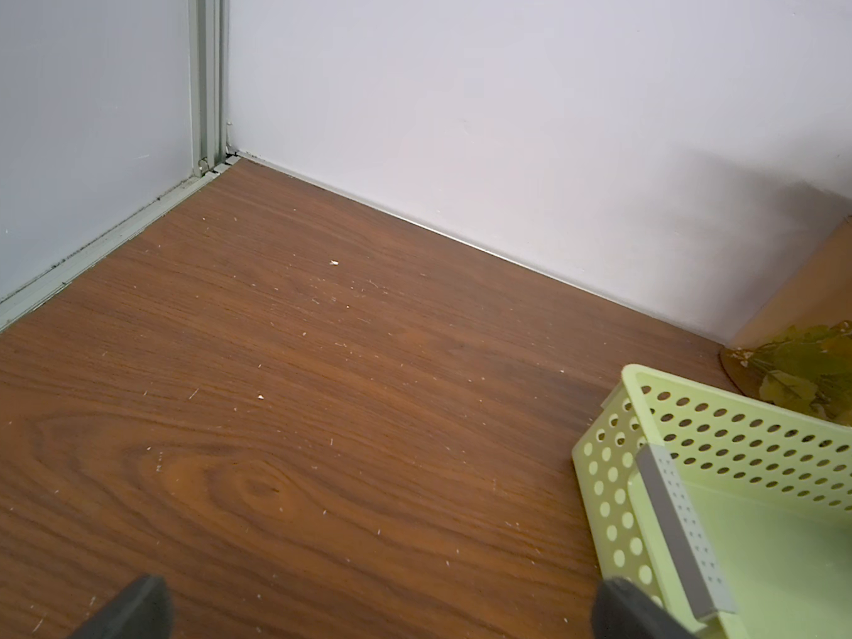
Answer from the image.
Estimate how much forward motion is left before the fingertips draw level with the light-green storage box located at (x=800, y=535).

17.6 cm.

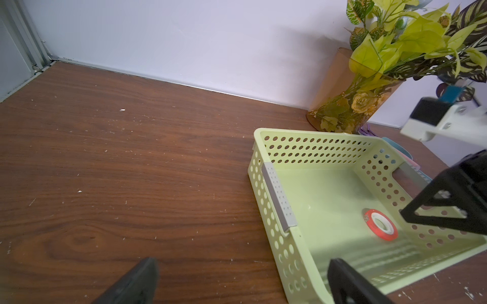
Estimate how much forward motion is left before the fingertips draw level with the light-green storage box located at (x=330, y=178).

24.5 cm.

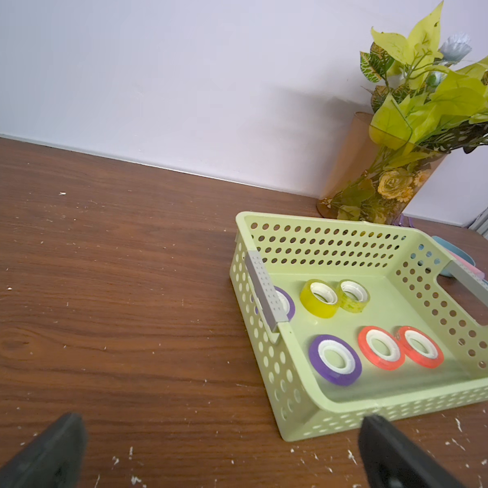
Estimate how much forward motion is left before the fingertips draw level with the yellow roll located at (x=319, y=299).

21.7 cm.

